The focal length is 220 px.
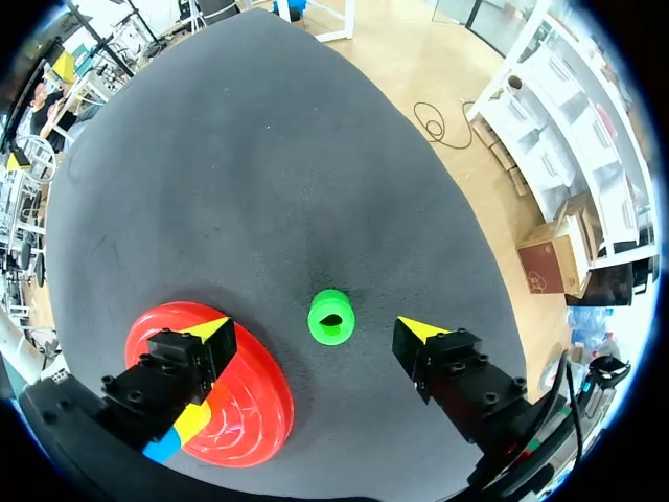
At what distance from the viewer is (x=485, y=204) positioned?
90.8 centimetres

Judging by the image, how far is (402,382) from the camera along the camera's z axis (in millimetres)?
141

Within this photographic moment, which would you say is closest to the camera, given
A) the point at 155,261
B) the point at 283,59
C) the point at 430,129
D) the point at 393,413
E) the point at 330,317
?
the point at 330,317

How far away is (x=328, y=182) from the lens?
0.165 metres

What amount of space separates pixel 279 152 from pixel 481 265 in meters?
0.194

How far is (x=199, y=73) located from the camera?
19.8cm

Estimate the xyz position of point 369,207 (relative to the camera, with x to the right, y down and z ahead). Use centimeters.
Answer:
(3.5, -2.7, 16.1)

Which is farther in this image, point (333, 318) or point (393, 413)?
point (393, 413)

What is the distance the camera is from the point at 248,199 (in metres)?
0.167

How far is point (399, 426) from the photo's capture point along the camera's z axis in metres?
0.134

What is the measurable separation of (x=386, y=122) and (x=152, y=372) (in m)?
0.227

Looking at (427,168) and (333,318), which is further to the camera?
(427,168)

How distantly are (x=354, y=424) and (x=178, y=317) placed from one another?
0.539 ft

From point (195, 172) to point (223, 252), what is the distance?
8.4cm

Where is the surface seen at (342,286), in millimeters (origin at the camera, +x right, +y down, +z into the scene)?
(14, 30, 155)

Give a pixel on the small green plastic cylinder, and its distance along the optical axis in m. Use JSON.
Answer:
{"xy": [331, 317], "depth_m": 0.113}

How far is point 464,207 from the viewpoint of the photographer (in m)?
0.156

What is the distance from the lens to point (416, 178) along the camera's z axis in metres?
0.162
